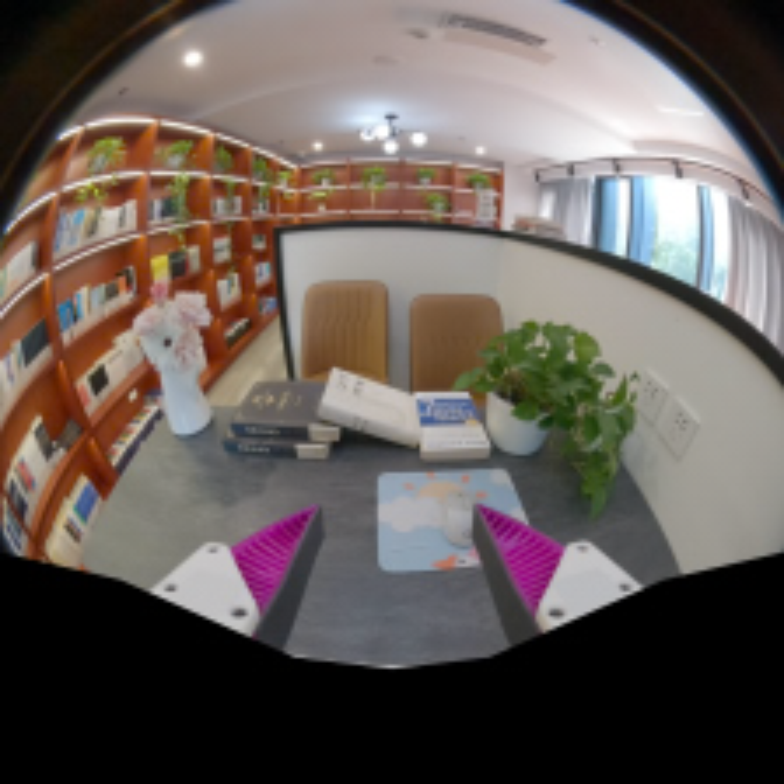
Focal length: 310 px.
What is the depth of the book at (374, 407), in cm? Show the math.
Physical size: about 19.6 cm
Edges: (327, 392), (417, 422)
Size in the image = sqrt((417 - 327)^2 + (422 - 392)^2) = 95 px
Depth = focal length * physical size / size in the image = 310 * 19.6 / 95 = 64.0 cm
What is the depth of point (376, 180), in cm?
376.0
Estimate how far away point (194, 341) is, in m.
0.525
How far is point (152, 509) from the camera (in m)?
0.423
